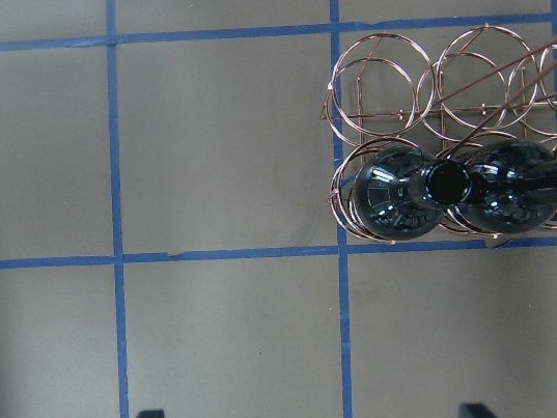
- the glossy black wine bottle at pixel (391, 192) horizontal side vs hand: right
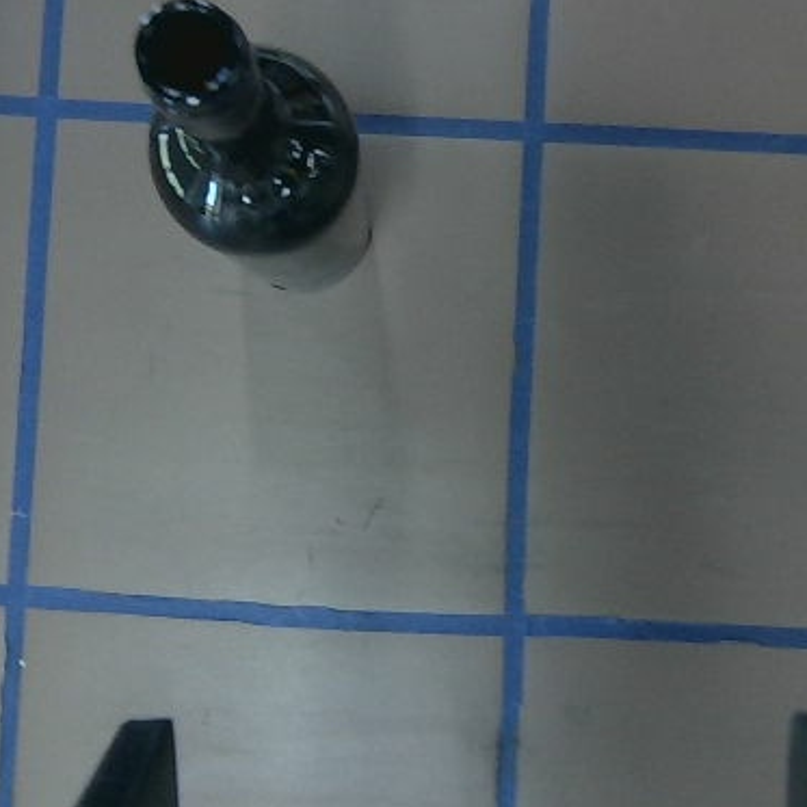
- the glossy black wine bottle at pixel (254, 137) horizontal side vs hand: left
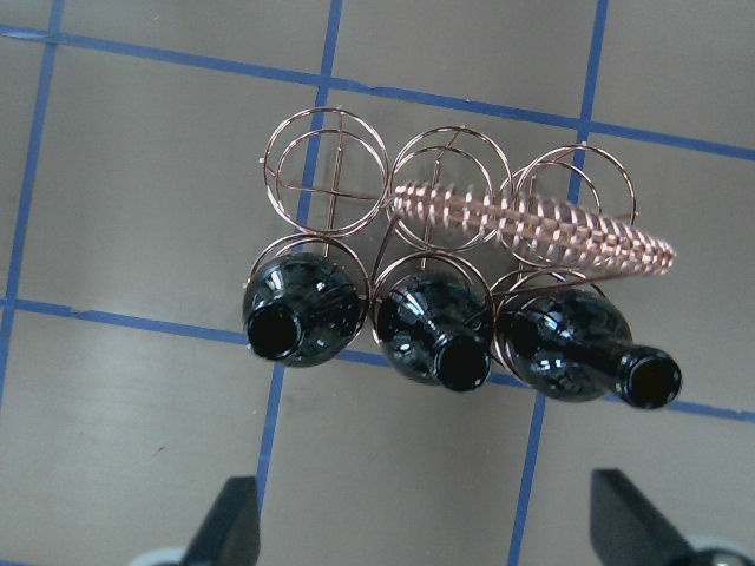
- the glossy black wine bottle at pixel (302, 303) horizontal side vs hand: left
